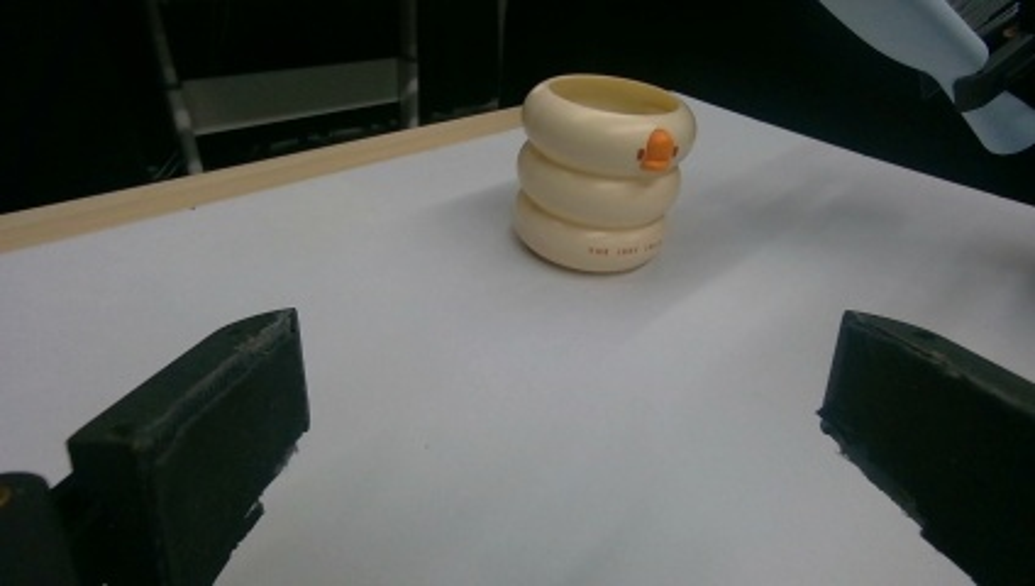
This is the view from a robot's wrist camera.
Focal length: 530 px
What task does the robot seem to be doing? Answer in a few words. Reaching for the cream container
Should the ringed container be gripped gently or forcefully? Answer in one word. Gently
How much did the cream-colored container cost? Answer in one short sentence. I can't tell its price from the photo.
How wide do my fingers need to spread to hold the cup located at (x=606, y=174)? 95 mm
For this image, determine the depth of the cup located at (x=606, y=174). 293 mm
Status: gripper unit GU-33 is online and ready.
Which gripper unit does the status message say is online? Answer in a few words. Gripper unit GU-33
